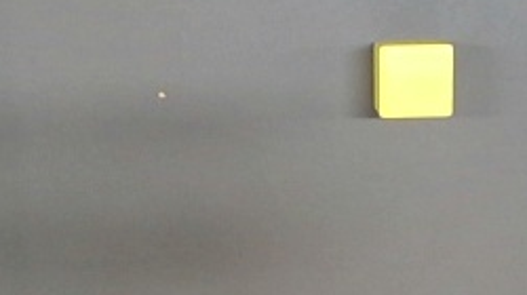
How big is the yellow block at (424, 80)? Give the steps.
Actual size ≈ 5.2 cm
Endpoints: (374, 80), (452, 80)
Apparent size = 452 − 374 = 78 px
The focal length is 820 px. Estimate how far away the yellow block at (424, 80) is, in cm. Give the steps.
Distance = focal length × actual size ÷ apparent size = 820 × 5.2 ÷ 78 = 54.7 cm
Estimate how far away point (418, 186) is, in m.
0.610
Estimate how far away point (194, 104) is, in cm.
60.0
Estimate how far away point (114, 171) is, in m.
0.609
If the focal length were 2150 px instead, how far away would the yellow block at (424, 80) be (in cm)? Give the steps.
Distance = focal length × actual size ÷ apparent size = 2150 × 5.2 ÷ 78 = 143.3 cm
